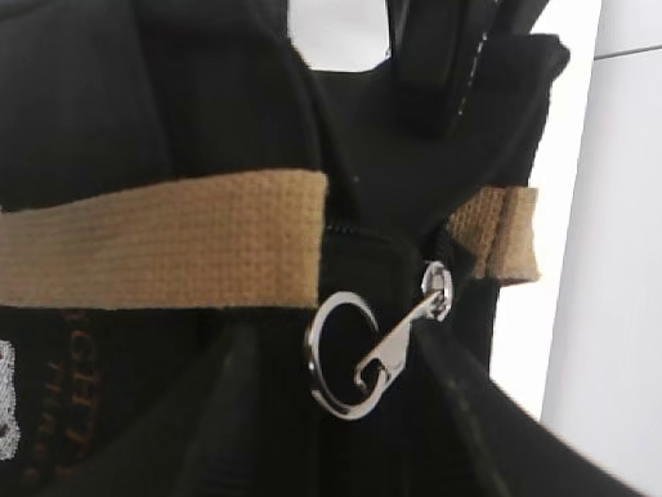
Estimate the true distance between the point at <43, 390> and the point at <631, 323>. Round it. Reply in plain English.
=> Roughly 47 centimetres.
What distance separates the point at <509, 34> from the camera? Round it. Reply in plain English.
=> 16 centimetres from the camera.
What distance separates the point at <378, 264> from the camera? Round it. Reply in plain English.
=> I'd estimate 13 centimetres.
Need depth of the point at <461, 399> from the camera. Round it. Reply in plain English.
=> Somewhere near 9 centimetres.
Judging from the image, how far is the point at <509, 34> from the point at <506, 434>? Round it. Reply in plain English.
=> ~11 centimetres
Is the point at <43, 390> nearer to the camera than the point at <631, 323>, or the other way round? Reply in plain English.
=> The point at <43, 390>, I think.
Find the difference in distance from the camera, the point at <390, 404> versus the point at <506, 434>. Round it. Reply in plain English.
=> By about 5 centimetres.
